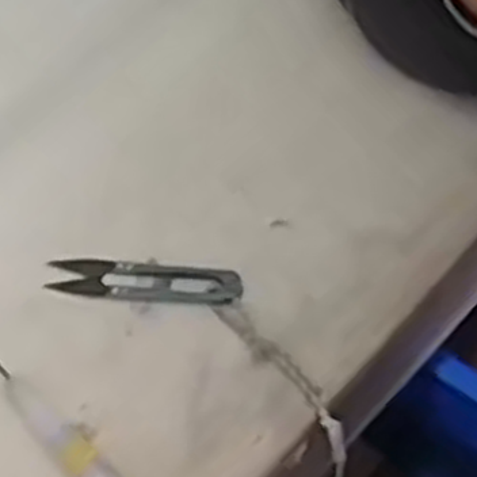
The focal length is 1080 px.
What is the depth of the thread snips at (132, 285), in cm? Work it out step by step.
Opposite edges: (46, 284), (241, 298)
True span ≈ 10.3 cm
Span in the image = √((241 − 46)² + (298 − 284)²) = 196 px
Depth = focal length × true span / span in the image = 1080 × 10.3 / 196 = 56.8 cm
